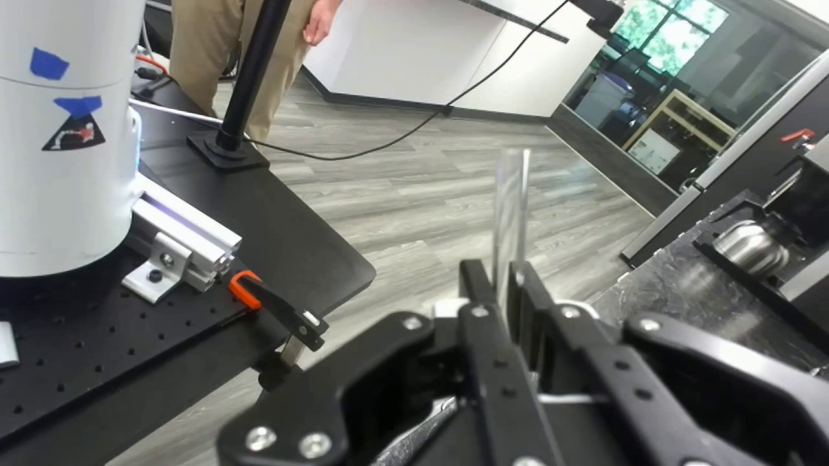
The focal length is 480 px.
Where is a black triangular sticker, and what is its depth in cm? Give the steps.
Location: (79, 134)
Edges: (69, 116), (74, 149)
Span in the image = √((74 − 69)² + (149 − 116)²) = 33 px
Actual span ≈ 2.2 cm
Distance = focal length × actual span ÷ span in the image = 480 × 2.2 ÷ 33 = 32.0 cm
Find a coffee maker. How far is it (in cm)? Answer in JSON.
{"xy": [769, 250], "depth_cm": 123.2}
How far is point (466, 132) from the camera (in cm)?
371.9
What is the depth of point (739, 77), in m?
4.093
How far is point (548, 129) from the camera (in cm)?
494.8
